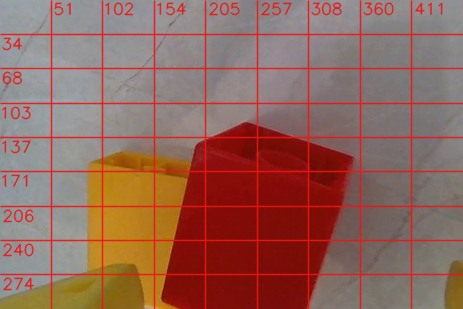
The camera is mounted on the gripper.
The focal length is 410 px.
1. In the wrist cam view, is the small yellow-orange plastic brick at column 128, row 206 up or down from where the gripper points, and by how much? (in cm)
Up: 0.6 cm
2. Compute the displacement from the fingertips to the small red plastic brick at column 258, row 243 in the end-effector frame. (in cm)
Left: 0.7 cm, up: 1.6 cm, back: 0.4 cm
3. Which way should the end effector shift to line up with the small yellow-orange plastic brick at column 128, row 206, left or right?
Left
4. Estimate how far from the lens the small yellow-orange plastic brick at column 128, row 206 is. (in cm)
10.8 cm
